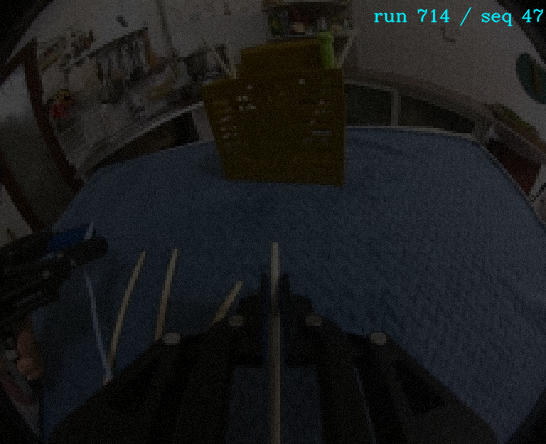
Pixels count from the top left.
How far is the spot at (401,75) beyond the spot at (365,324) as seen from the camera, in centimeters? Depth difference is 89.8 cm.
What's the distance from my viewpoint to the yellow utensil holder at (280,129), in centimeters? 20.3 cm, roughly.
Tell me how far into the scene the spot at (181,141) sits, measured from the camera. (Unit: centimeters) 98.7 cm, roughly.
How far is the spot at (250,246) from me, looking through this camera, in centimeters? Roughly 19.0 cm.
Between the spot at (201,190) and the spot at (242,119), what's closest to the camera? Closer: the spot at (242,119)
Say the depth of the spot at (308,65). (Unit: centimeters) The spot at (308,65) sits about 20.0 cm away.
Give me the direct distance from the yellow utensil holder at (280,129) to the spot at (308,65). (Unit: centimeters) It comes to 10.2 cm.
